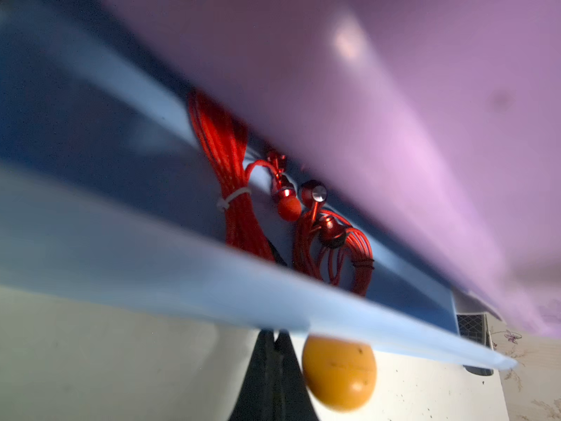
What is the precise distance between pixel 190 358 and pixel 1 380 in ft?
0.157

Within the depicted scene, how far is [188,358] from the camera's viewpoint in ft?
0.284

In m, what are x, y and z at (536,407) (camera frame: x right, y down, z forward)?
(0.473, 0.341, 0.449)

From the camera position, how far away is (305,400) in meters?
0.062

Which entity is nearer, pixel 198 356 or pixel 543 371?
pixel 198 356

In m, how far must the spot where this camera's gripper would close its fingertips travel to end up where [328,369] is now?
0.021

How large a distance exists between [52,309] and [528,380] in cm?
73.1

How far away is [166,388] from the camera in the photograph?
80mm

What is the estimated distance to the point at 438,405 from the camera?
230 millimetres

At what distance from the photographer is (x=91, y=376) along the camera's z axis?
68 millimetres

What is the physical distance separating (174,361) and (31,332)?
0.134 feet

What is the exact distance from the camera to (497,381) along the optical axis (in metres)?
0.413

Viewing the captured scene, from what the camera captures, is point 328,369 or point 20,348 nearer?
point 20,348

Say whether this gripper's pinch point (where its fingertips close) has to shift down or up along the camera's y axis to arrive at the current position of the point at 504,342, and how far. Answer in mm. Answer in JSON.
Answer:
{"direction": "down", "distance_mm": 211}

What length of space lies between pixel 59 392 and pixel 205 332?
4.3 cm

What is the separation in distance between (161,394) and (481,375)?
45.8 centimetres

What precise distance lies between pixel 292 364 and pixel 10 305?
7.8cm

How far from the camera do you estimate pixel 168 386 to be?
0.264 ft

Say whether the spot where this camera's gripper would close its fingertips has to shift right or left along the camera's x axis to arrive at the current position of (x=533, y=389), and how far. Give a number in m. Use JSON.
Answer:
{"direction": "right", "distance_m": 0.481}

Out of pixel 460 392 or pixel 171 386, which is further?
pixel 460 392

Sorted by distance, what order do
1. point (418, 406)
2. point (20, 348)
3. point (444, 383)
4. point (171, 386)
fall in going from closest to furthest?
1. point (20, 348)
2. point (171, 386)
3. point (418, 406)
4. point (444, 383)

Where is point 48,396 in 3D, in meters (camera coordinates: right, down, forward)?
(-0.061, 0.046, 0.061)

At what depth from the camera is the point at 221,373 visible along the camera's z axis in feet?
0.306

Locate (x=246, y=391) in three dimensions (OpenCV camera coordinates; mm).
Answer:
(-9, 46, 65)

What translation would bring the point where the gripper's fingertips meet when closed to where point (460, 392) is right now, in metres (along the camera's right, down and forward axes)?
(0.210, 0.148, 0.183)

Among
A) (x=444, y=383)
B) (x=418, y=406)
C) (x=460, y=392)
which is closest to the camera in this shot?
(x=418, y=406)

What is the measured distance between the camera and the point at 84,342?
0.224ft
